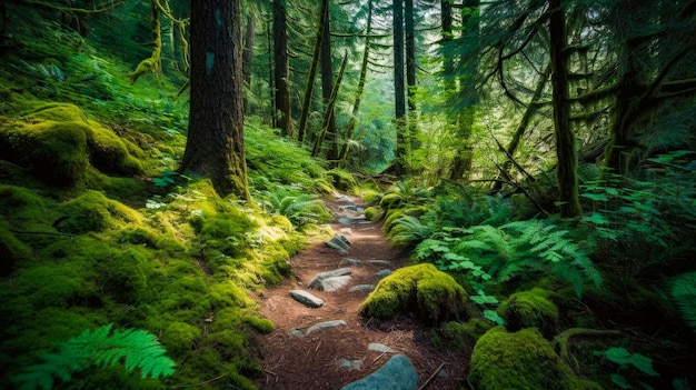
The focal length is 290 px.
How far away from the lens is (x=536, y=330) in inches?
101

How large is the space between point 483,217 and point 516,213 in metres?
0.58

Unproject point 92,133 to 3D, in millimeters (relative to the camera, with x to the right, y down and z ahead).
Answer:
(-3267, -783, 3740)

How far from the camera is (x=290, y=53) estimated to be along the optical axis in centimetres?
1264

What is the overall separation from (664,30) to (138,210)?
624 cm

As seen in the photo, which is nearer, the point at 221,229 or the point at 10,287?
the point at 10,287

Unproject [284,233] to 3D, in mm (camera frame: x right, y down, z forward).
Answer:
(-1145, 697, 5230)

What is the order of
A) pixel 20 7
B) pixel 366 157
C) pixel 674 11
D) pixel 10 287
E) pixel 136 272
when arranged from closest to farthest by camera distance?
pixel 10 287, pixel 136 272, pixel 674 11, pixel 20 7, pixel 366 157

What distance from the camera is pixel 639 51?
3574 mm

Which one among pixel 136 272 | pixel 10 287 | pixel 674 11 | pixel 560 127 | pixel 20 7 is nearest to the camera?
pixel 10 287

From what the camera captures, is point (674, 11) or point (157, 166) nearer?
point (674, 11)

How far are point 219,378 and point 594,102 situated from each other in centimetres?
553

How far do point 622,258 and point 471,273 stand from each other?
61.1 inches

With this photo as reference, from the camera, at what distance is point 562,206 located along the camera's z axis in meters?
4.29

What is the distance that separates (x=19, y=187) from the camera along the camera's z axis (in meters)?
2.80

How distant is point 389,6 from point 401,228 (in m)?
15.3

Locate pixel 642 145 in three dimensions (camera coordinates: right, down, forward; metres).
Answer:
(3.93, -0.67, 3.91)

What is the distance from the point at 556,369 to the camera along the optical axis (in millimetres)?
2234

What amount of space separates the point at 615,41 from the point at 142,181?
6.41 m

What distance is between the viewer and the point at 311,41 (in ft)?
53.2

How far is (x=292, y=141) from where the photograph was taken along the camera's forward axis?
12.0 m

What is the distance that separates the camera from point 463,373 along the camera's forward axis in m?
2.49
